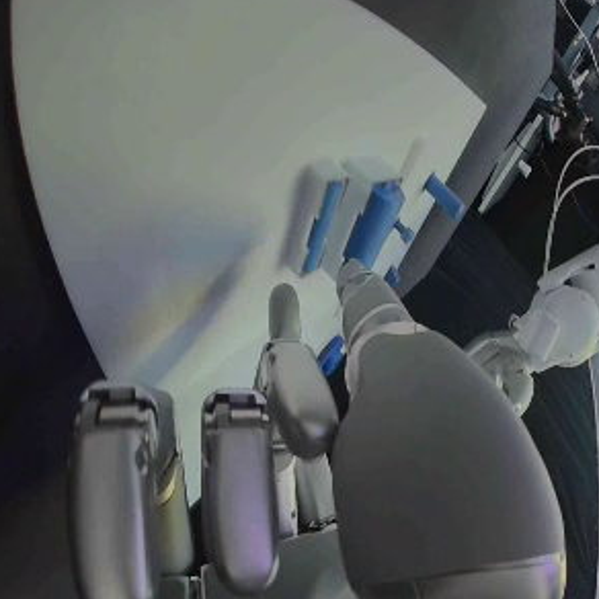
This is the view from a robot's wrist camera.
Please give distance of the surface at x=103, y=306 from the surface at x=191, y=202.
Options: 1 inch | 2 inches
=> 2 inches
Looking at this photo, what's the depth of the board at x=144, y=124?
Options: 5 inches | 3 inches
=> 3 inches
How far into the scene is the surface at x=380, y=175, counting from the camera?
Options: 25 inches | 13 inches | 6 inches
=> 6 inches
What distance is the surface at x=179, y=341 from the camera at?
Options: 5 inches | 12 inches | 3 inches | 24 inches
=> 5 inches
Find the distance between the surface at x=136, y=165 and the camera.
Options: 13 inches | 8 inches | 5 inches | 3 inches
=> 3 inches
